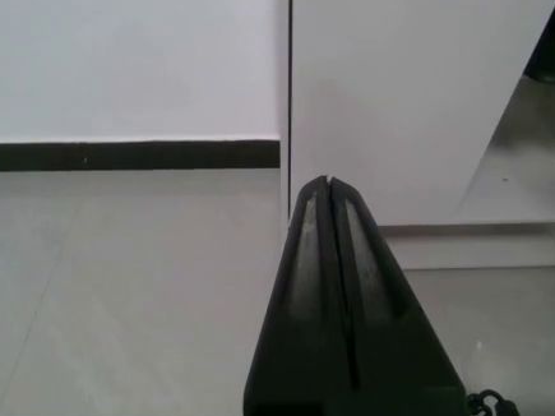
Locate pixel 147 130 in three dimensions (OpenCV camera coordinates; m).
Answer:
(-0.225, -0.133, 0.726)

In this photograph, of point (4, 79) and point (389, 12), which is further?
point (4, 79)

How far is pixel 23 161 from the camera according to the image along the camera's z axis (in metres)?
0.758

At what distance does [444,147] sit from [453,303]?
0.969 feet

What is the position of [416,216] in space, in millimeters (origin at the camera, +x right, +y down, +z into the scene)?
(187, 11, 554)

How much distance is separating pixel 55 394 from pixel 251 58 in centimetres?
54.8

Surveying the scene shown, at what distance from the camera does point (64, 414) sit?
1.758 feet

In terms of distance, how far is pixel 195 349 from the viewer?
0.593 metres

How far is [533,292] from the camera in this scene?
0.651 metres

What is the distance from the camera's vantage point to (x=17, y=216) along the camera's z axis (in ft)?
2.396

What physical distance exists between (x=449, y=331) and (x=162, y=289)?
44.1 cm

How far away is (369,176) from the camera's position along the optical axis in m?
0.491

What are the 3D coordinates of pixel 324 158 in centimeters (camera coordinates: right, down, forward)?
(5.2, -5.5, 46.6)

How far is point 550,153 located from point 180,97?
598mm

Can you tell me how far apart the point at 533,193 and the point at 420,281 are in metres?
0.215

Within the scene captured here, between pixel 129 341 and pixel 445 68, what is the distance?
536mm

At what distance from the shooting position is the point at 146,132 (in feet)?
2.389

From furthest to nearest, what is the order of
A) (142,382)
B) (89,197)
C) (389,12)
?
(89,197)
(142,382)
(389,12)

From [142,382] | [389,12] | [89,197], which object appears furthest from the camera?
[89,197]

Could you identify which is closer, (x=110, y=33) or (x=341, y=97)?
(x=341, y=97)

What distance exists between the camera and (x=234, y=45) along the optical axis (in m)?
0.620

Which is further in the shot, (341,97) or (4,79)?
(4,79)

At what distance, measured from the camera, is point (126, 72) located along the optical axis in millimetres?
649
